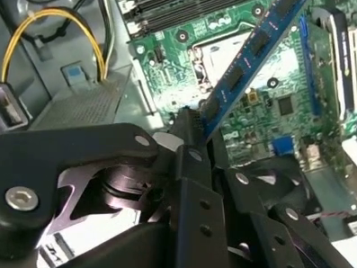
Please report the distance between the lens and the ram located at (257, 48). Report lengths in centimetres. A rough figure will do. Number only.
15
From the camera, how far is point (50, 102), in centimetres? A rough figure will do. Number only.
36
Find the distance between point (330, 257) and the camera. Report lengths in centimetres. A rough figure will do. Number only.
11
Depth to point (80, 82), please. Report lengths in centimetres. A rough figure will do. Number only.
38
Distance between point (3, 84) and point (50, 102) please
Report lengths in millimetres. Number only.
133
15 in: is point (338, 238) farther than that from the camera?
No
